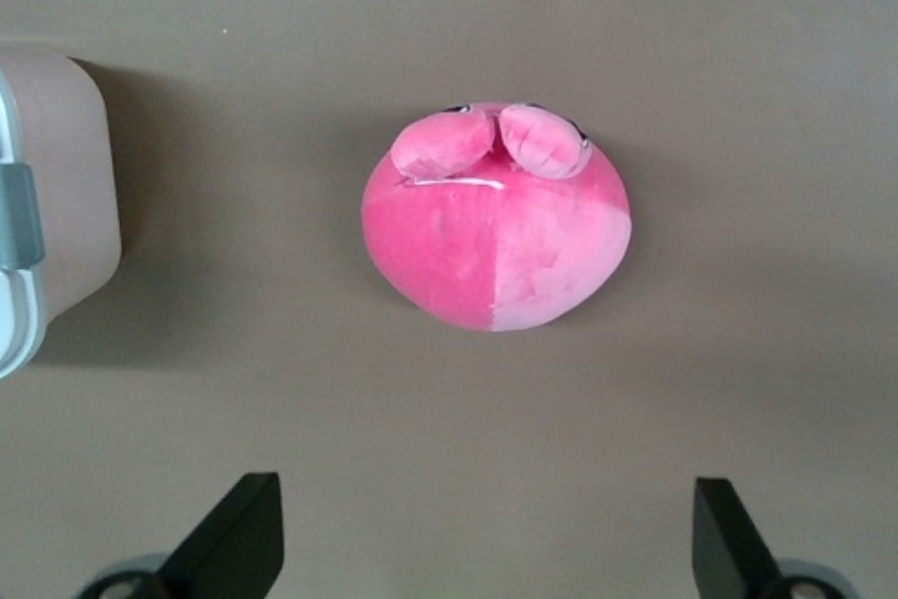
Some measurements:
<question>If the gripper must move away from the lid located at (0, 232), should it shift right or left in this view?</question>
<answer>Right</answer>
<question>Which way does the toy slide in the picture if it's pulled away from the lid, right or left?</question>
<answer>Right</answer>
